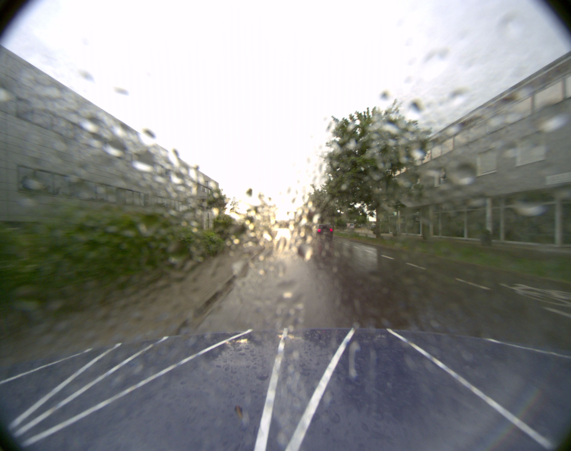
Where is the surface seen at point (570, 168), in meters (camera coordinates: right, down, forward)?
(12.60, -2.64, 8.91)

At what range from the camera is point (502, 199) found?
500 inches

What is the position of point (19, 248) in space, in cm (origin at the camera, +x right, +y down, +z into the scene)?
(-427, 33, 321)

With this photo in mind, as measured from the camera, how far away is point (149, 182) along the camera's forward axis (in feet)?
75.0

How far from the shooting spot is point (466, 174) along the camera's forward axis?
14.1 metres

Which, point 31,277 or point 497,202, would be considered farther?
point 497,202

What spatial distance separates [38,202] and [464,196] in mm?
28212

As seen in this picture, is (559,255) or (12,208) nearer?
(559,255)

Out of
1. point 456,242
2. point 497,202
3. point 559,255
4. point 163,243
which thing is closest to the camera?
point 163,243

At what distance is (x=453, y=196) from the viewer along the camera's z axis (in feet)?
49.8

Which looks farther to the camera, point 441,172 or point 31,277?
point 441,172

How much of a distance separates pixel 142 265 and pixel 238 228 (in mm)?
9805

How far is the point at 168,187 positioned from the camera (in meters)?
26.5

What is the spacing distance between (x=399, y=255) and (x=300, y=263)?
17.9ft

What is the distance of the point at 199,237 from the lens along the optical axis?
8.18 meters

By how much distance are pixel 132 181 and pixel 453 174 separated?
28.7m

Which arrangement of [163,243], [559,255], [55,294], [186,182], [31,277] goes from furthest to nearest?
[186,182] > [559,255] > [163,243] > [55,294] > [31,277]

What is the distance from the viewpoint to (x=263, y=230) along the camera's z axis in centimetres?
2983

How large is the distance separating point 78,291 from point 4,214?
14207 millimetres

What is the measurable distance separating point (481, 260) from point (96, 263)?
472 inches

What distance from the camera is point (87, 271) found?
358 centimetres

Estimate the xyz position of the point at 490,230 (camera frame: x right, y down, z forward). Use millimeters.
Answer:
(12856, 186, 12657)

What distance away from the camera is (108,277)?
4017 mm
